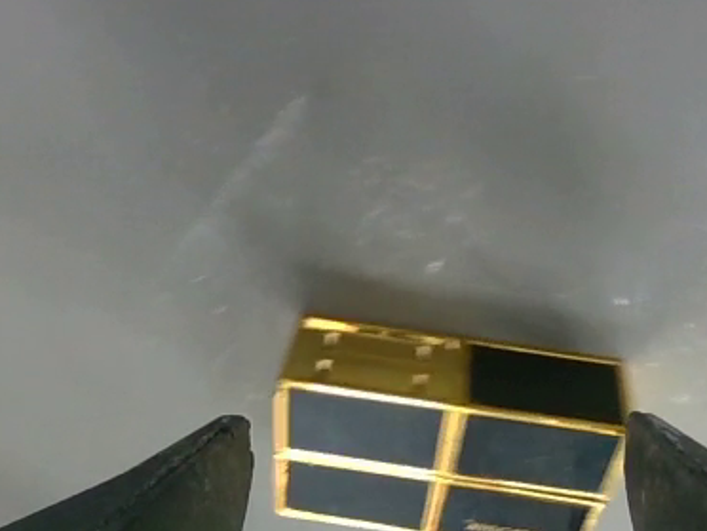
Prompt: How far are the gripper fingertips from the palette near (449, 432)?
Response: Around 0.7 centimetres

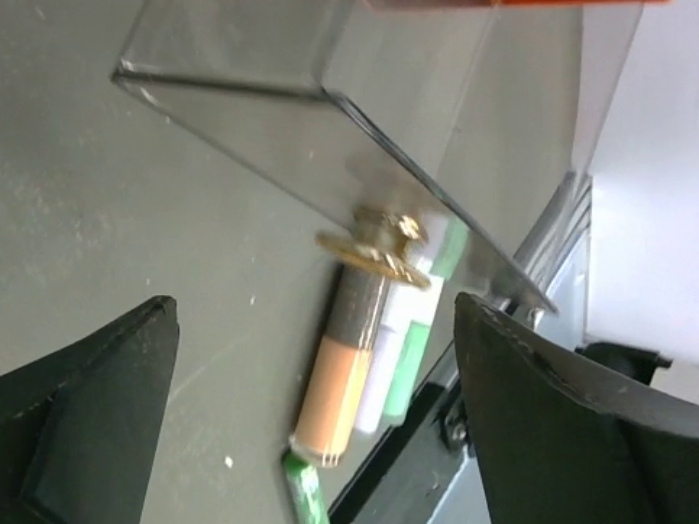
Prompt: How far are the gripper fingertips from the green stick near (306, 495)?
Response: Around 23.4 centimetres

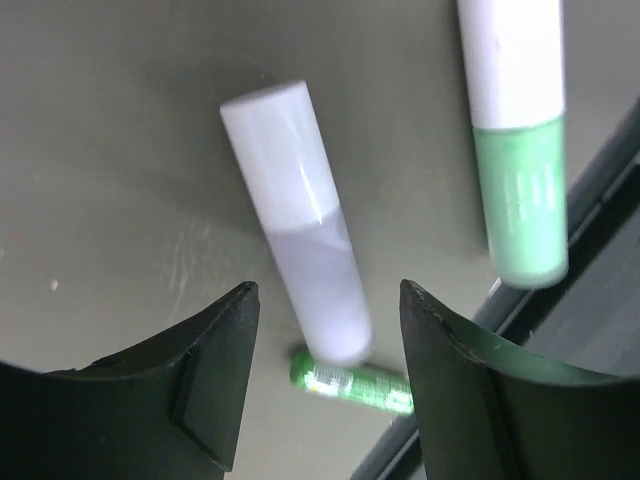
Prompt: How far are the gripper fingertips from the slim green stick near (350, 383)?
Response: Around 7.1 centimetres

